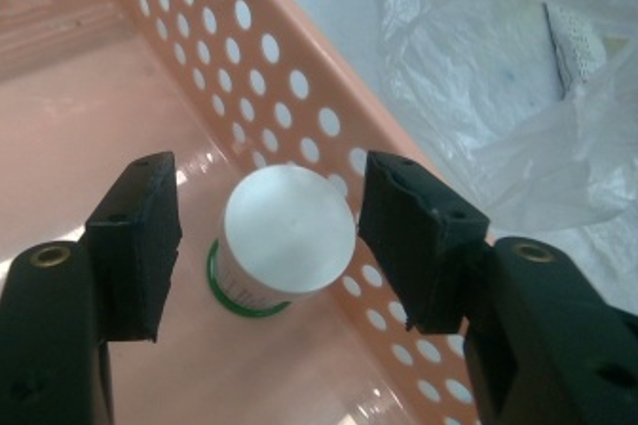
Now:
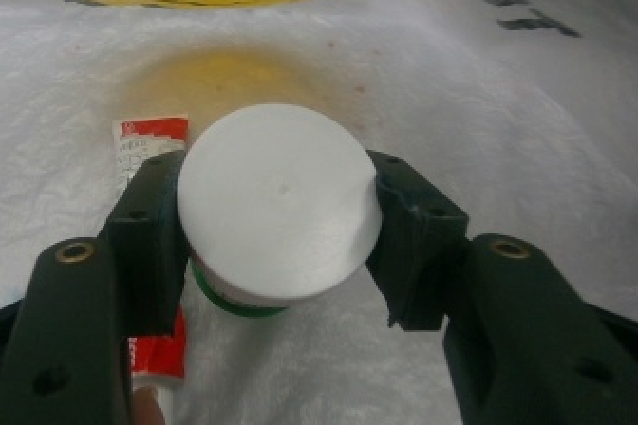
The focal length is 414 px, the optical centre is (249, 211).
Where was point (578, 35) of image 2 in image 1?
out of view
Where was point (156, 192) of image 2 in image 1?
on the gripper
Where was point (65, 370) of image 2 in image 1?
on the gripper
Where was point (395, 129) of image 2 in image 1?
out of view
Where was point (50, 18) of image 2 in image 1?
out of view
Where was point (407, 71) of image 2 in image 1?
out of view
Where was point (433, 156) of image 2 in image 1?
out of view
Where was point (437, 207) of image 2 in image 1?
on the gripper
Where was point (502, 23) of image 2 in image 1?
out of view
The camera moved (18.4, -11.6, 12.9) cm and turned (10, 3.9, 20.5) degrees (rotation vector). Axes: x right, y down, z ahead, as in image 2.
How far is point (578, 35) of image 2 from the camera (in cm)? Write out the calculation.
In image 1: out of view, so can't triangulate
Depth by eye ≈ 26.8 cm
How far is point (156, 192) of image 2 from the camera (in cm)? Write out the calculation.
In image 1: it moves with the camera, so can't triangulate
Depth by eye ≈ 7.2 cm
